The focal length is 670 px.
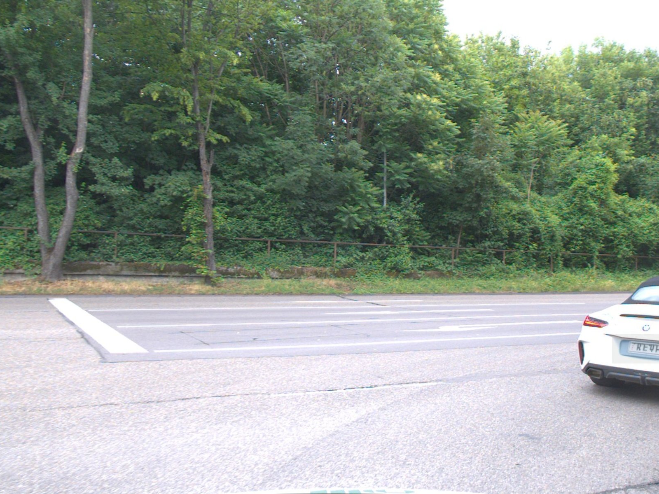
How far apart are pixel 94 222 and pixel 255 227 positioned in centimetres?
508

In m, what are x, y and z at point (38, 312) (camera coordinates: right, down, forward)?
(-6.33, 1.36, 14.50)

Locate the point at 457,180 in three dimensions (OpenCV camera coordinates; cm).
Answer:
(478, -238, 2491)

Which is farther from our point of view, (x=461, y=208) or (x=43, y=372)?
(x=461, y=208)

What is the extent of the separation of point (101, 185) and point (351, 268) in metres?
9.24

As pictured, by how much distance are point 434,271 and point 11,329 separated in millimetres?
16551

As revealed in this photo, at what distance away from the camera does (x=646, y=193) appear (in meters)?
32.7

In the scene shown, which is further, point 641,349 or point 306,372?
point 306,372

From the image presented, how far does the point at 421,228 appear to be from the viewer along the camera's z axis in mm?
27428

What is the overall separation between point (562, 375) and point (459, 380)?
5.18 ft

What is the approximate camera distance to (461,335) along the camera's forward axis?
12.1 m

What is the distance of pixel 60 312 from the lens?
14515 millimetres

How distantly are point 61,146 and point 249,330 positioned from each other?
12579 millimetres

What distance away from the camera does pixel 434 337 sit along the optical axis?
1174cm

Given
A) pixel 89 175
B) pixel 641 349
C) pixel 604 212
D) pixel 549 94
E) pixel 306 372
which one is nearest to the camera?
pixel 641 349

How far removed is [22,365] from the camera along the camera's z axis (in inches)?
317

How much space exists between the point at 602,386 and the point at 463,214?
18.3 metres

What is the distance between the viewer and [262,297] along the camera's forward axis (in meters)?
20.0

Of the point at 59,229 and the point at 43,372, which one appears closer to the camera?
the point at 43,372

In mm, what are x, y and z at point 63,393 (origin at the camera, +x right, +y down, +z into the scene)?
(-2721, 1425, 6794)

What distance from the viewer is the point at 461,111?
91.7 ft

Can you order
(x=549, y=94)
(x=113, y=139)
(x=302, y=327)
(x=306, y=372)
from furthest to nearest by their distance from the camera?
(x=549, y=94)
(x=113, y=139)
(x=302, y=327)
(x=306, y=372)

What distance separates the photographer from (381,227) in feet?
81.4
